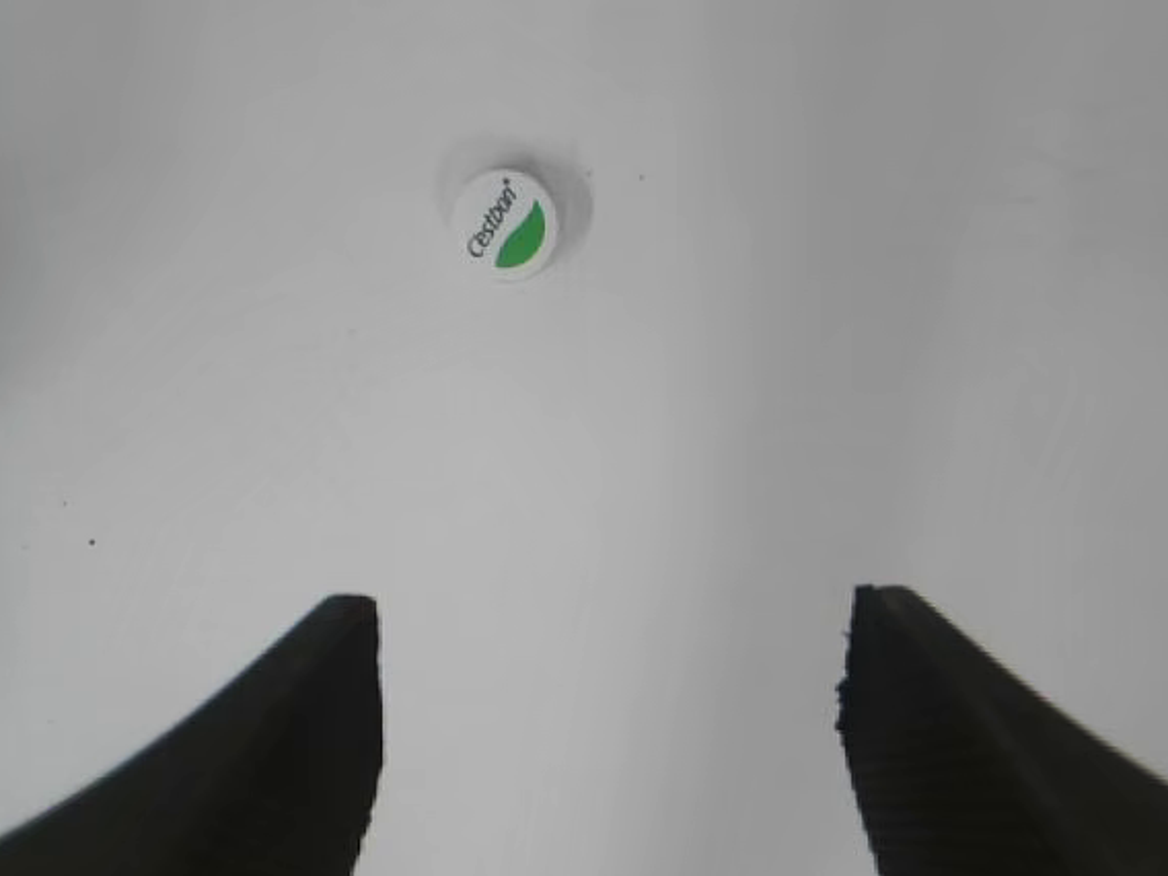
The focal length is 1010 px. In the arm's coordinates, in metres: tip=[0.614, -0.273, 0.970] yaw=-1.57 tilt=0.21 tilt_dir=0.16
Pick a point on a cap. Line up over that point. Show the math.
Cap: at (504, 221)
Spot straight below the gripper: (627, 402)
Gap right in the image: about -0.034 m
Gap up in the image: about 0.053 m
Image right, in the arm's axes = (cos(yaw), sin(yaw)) = (cos(-1.57), sin(-1.57)) = (0.001, -1.000)
Image up, in the arm's axes = (-sin(yaw), cos(yaw)) = (1.000, 0.001)
Move = gap right * image right + gap up * image up = -0.034 * (0.001, -1.000) + 0.053 * (1.000, 0.001) = (0.053, 0.034) m
Target = tip + move = (0.614, -0.273) + (0.053, 0.034) = (0.667, -0.239) m
Length of the move = sqrt(0.053^2 + 0.034^2) = 0.063 m
Lined up before moving (within 0.02 m)? 0.063 >= 0.02, so no
